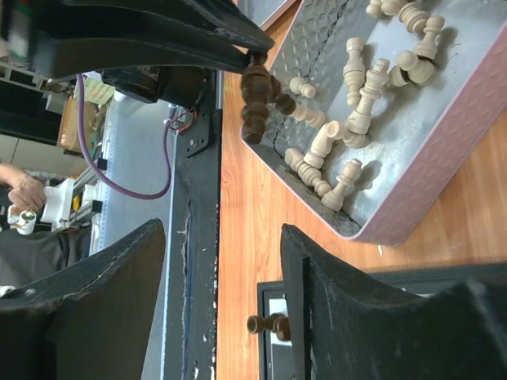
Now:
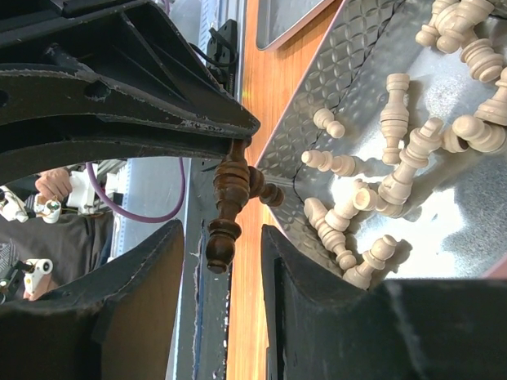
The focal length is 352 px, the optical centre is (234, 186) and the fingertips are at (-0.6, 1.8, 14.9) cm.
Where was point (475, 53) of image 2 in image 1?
[408, 12]
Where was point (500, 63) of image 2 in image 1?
[426, 17]
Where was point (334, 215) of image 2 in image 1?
[310, 154]
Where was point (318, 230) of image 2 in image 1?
[298, 171]
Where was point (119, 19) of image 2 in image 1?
out of view
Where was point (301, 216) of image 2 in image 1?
[283, 165]
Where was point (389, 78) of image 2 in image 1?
[347, 42]
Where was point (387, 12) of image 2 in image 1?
out of view
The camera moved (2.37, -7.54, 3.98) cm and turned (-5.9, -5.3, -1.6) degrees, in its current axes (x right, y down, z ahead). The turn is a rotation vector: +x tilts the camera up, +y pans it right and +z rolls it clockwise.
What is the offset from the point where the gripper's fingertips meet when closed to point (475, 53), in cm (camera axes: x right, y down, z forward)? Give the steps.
Match in image 1: (408, 12)
Lens distortion: small
Without the rotation = (408, 12) rotated by (5.9, 5.3, 1.6) degrees = (469, -41)
Parallax in y = -41 - 53 = -94 px
Pixels from centre = -41 - 186 = -227 px
Depth = (focal length * move down - pixels from centre * move ahead) / parallax = (352 * (-7.54) - (-227) * 3.98) / (-94) = (-2654.08 - (-903.46)) / (-94) = -1750.62 / (-94) = 18.6 cm
Right of the camera: about 12.9 cm
Down from the camera: about -7.1 cm
From the fingertips = (right, down, depth) - fingertips = (12.9, -7.1, 18.6) - (-0.6, 1.8, 14.9) = (13.5, -8.9, 3.7) cm
Between the fingers? no
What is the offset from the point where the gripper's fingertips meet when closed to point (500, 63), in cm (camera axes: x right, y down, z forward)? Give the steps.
Match in image 1: (426, 17)
Lens distortion: small
Without the rotation = (426, 17) rotated by (5.9, 5.3, 1.6) degrees = (490, -36)
Parallax in y = -36 - 63 = -99 px
Pixels from centre = -36 - 186 = -222 px
Depth = (focal length * move down - pixels from centre * move ahead) / parallax = (352 * (-7.54) - (-222) * 3.98) / (-99) = (-2654.08 - (-883.56)) / (-99) = -1770.52 / (-99) = 17.9 cm
Right of the camera: about 13.7 cm
Down from the camera: about -6.4 cm
From the fingertips = (right, down, depth) - fingertips = (13.7, -6.4, 17.9) - (-0.6, 1.8, 14.9) = (14.3, -8.2, 3.0) cm
Between the fingers? no
